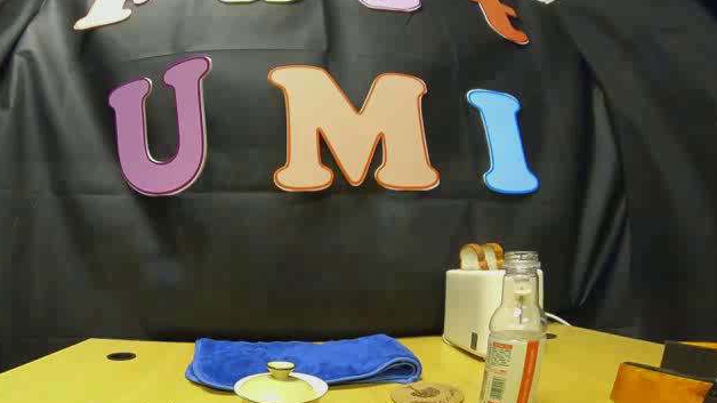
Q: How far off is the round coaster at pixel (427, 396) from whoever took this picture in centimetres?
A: 35.6
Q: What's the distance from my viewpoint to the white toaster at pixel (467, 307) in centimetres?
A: 58.4
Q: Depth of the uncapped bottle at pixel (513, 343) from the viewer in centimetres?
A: 28.8
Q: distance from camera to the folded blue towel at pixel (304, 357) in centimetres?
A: 45.5
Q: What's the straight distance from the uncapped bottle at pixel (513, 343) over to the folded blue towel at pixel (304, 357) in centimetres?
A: 29.5
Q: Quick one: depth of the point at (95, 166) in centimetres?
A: 63.5
